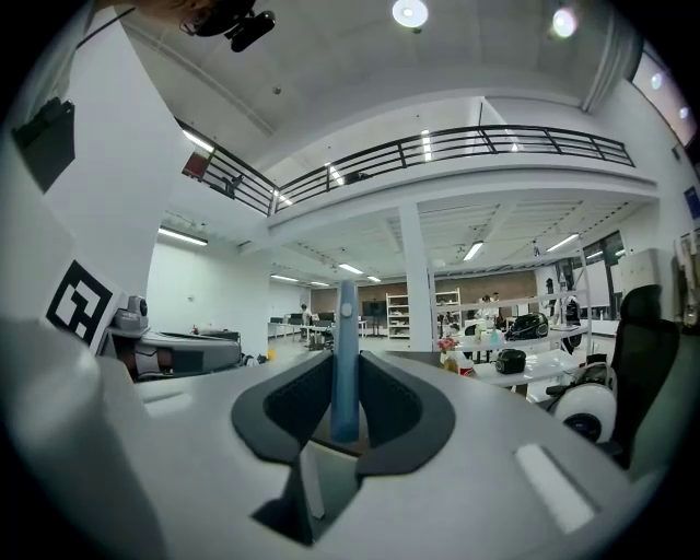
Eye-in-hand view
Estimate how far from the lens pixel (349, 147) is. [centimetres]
438
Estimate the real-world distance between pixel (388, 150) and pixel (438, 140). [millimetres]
771
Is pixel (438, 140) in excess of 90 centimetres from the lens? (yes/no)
Yes.
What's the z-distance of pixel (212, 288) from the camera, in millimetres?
2740
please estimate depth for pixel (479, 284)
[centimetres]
483
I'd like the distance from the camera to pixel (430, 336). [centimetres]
141
